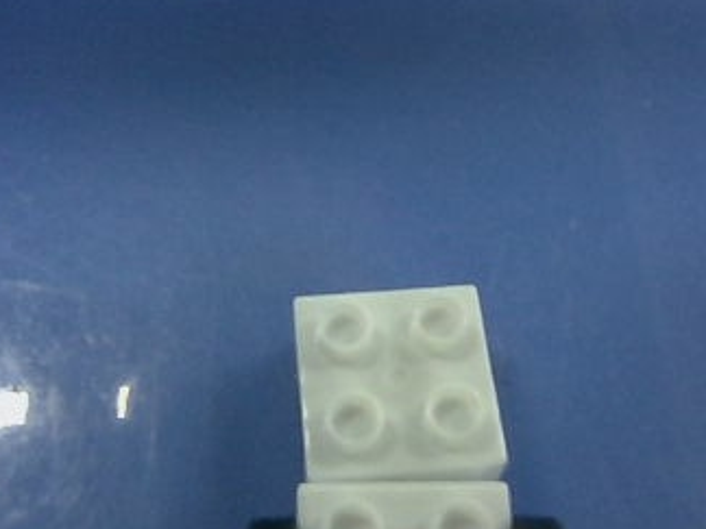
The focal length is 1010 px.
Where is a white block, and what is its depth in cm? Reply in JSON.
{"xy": [399, 403], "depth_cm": 16.2}
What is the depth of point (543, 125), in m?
0.218
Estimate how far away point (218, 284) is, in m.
0.196
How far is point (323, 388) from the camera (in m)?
0.163
